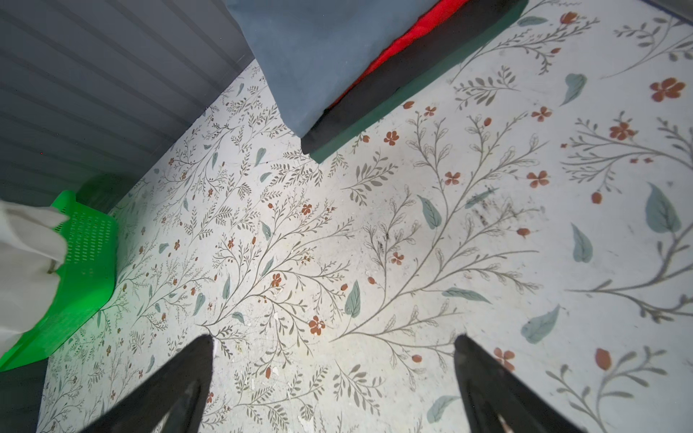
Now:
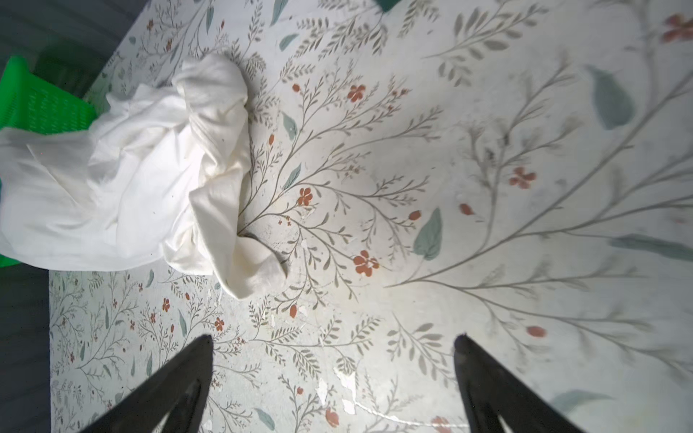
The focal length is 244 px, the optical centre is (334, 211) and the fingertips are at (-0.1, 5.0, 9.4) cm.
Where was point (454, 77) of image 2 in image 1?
[358, 200]
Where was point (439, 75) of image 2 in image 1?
[350, 199]
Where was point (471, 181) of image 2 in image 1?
[372, 262]
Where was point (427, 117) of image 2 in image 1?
[346, 224]
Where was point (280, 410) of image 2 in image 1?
out of view
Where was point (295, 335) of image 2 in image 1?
[269, 393]
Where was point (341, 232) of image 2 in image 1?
[300, 303]
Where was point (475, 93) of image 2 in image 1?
[369, 209]
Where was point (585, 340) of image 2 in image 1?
[441, 359]
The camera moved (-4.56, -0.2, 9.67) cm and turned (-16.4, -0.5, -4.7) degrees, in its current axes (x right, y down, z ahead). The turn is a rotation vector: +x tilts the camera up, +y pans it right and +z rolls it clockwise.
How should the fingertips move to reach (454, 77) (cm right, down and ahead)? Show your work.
Match in image 1: (358, 200)
Lens distortion: small
Corrected for the turn = (358, 200) rotated by (16.4, 0.5, 4.7) degrees = (365, 129)
Parallax in x = 365 - 454 = -89 px
Pixels from centre = 365 - 334 = 31 px
Depth = (focal length * move right - pixels from centre * move ahead) / parallax = (244 * (-4.56) - 31 * 9.67) / (-89) = (-1112.64 - 299.77) / (-89) = -1412.41 / (-89) = 15.9 cm
Right of the camera ~ 8.0 cm
Down from the camera ~ -8.3 cm
From the fingertips = (right, down, depth) - fingertips = (8.0, -8.3, 15.9) - (-0.1, 5.0, 9.4) = (8.1, -13.3, 6.5) cm
If I closed now, would that point be between the fingertips? no
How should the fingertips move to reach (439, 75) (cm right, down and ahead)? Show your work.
Match in image 1: (350, 199)
Lens distortion: small
Corrected for the turn = (350, 199) rotated by (16.4, 0.5, 4.7) degrees = (357, 128)
Parallax in x = 357 - 439 = -82 px
Pixels from centre = 357 - 334 = 23 px
Depth = (focal length * move right - pixels from centre * move ahead) / parallax = (244 * (-4.56) - 23 * 9.67) / (-82) = (-1112.64 - 222.41) / (-82) = -1335.05 / (-82) = 16.3 cm
Right of the camera ~ 7.0 cm
Down from the camera ~ -8.6 cm
From the fingertips = (right, down, depth) - fingertips = (7.0, -8.6, 16.3) - (-0.1, 5.0, 9.4) = (7.1, -13.6, 6.9) cm
If I closed now, would that point be between the fingertips? no
